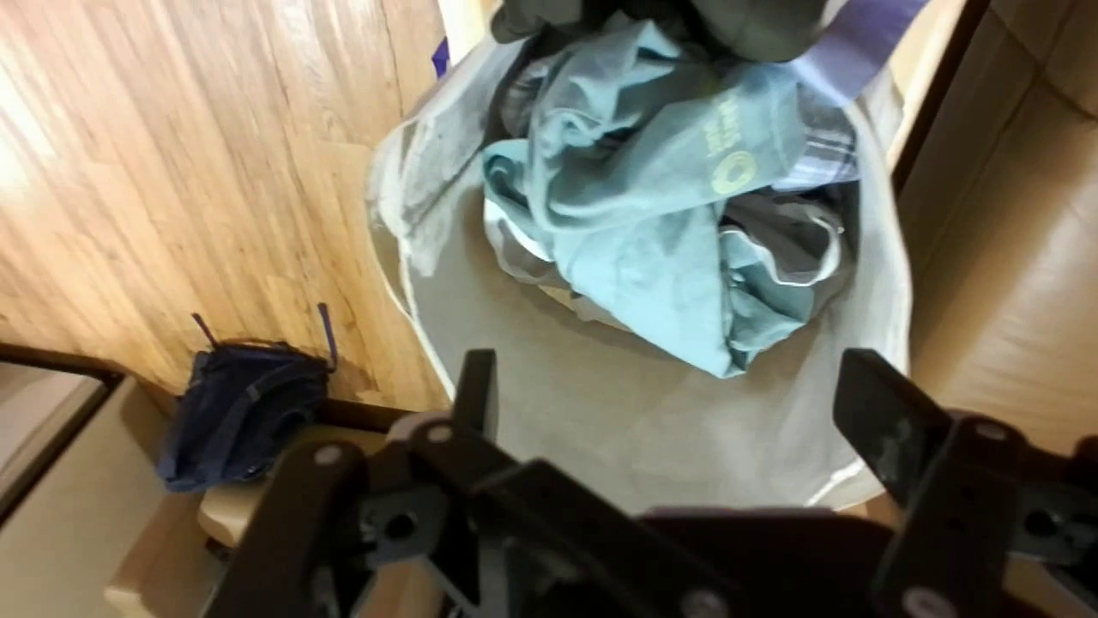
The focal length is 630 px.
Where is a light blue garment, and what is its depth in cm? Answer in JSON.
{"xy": [636, 249], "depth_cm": 40.0}
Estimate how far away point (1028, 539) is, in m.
0.115
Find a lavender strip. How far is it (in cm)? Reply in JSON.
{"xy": [857, 51], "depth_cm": 27.0}
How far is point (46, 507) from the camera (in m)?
1.727
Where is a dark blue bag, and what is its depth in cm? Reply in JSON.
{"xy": [244, 412], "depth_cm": 176.9}
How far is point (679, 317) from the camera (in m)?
0.439
